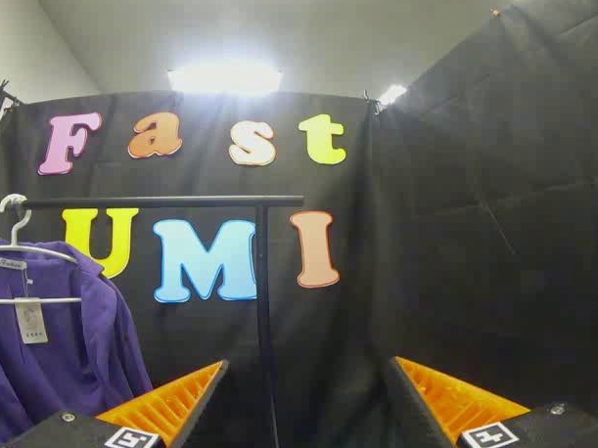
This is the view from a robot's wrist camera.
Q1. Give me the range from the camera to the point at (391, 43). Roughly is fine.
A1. about 2.45 metres

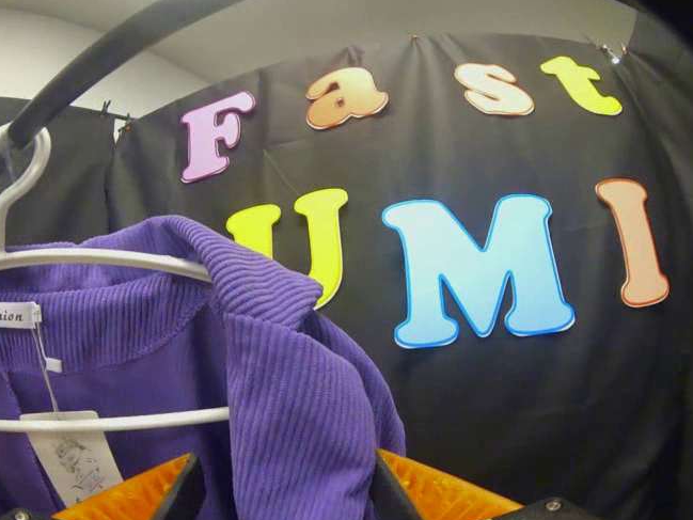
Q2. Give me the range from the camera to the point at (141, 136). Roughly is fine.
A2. about 1.10 metres

